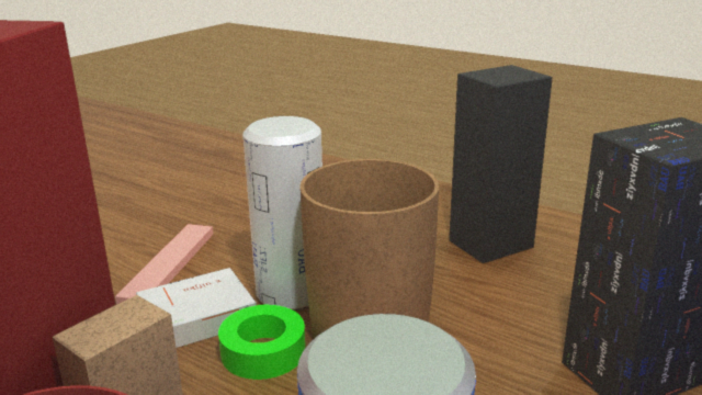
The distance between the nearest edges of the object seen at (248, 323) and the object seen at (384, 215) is 0.006 m.
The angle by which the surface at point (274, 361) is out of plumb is 0 deg.
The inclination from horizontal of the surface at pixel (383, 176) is 90 deg.
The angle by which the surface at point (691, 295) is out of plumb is 0 deg.
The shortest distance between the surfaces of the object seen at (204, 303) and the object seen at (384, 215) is 0.038 m.
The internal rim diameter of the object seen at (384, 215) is 0.082 m.
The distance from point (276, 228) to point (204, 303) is 0.074 m.
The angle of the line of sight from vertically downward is 66 deg.
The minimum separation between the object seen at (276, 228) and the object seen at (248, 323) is 0.017 m.
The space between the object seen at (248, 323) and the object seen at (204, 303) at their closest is 0.004 m.
